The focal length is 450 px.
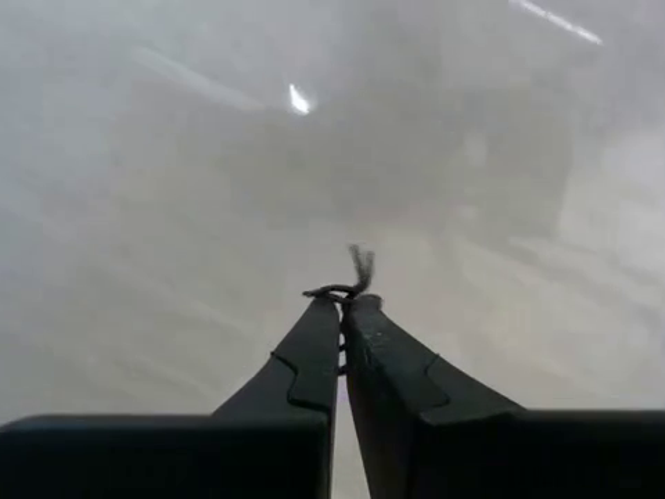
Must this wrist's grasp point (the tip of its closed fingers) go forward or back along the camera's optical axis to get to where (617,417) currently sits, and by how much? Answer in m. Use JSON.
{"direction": "back", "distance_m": 0.071}

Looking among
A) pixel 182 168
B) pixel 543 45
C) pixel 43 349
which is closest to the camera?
pixel 543 45

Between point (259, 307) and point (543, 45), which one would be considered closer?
point (543, 45)

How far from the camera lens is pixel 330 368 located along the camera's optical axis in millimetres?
71

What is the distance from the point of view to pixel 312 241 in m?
0.14

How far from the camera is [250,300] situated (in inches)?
6.07

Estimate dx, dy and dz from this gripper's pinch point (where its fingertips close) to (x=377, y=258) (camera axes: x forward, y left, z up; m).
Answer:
(0.034, -0.010, 0.015)

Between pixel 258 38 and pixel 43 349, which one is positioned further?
pixel 43 349

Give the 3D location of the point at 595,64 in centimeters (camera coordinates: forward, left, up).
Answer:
(11.8, -6.7, 4.7)

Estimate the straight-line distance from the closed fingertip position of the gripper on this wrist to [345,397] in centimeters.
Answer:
6.7

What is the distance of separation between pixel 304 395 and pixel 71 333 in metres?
0.14

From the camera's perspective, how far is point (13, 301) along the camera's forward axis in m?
0.17

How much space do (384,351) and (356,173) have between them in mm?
69

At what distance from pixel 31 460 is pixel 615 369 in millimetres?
165

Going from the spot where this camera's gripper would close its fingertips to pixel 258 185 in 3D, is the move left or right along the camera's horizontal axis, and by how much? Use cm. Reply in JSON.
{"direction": "left", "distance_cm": 2.7}

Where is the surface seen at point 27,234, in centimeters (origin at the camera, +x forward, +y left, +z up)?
(15.4, 10.9, 0.5)

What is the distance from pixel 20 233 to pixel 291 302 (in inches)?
3.96

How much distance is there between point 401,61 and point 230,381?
0.408 feet

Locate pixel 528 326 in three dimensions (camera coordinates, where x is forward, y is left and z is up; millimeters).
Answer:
(147, -62, -25)

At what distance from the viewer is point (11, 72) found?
133mm

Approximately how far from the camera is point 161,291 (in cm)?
15.7

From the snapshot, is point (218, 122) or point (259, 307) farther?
point (259, 307)

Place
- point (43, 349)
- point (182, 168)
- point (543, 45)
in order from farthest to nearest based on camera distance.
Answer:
point (43, 349), point (182, 168), point (543, 45)

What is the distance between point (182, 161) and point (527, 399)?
0.458ft

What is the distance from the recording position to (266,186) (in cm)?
13.8

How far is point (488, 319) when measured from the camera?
0.484ft

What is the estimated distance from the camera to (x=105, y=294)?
16.0 centimetres
